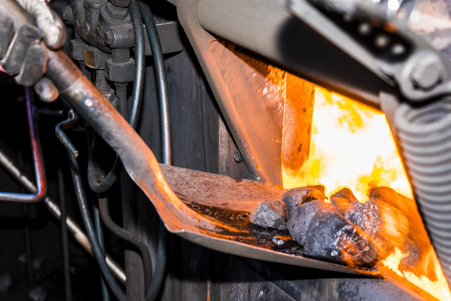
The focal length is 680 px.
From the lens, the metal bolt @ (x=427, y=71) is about 69.0 cm away.
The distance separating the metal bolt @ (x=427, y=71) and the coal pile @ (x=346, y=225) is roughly 24.6 cm.
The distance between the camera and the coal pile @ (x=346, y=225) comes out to 86.5 cm.
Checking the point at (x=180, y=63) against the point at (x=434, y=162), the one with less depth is the point at (x=434, y=162).
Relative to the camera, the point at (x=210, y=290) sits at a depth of 122.4 cm.
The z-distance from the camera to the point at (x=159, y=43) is 108.2 cm.
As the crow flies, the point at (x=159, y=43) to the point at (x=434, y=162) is 52.9 cm.
